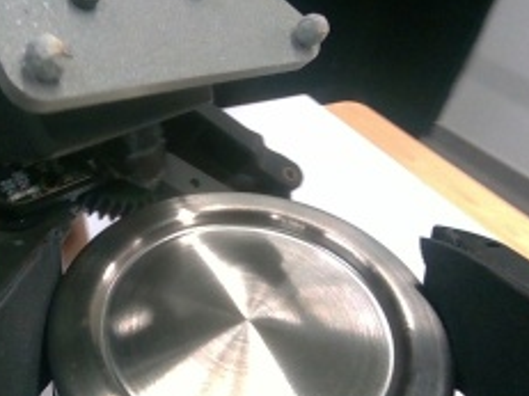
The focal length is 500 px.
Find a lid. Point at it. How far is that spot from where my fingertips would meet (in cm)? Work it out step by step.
Where the fingertips would meet: at (237, 257), depth ≈ 11.2 cm
Lid: at (248, 339), depth ≈ 7.8 cm
Forward = object depth − fingertip depth = 7.8 − 11.2 = -3.4 cm
Right of the fingertips ≈ -0.1 cm
Down from the fingertips ≈ 1.1 cm
Total distance = √(forward² + right² + down²) = √((-3.4)² + (-0.1)² + 1.1²) = 3.6 cm
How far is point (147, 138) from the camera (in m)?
0.125
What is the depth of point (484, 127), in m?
1.943
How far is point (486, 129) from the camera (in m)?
1.940
